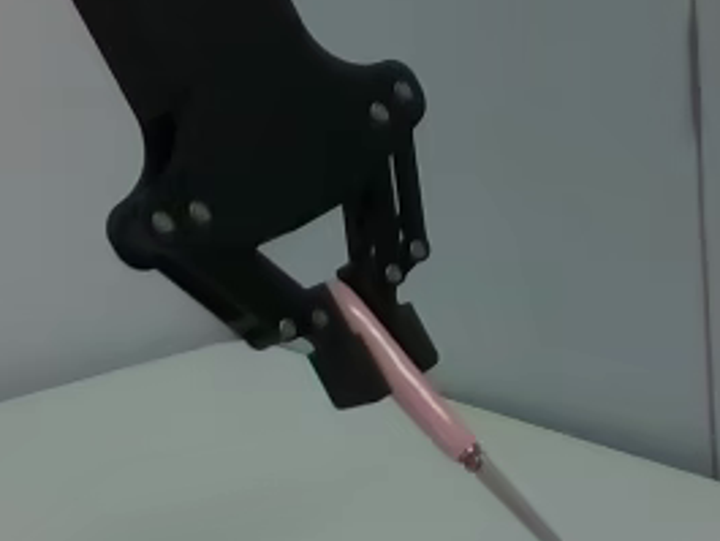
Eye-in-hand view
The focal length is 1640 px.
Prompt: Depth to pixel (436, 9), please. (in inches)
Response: Approximately 32.7 inches

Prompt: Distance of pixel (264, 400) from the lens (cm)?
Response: Approximately 92.5 centimeters

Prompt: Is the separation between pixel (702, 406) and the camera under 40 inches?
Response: Yes

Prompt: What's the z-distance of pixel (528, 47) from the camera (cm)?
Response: Approximately 77.9 centimeters

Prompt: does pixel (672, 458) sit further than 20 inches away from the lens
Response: Yes

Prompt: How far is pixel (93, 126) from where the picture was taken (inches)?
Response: Approximately 39.8 inches

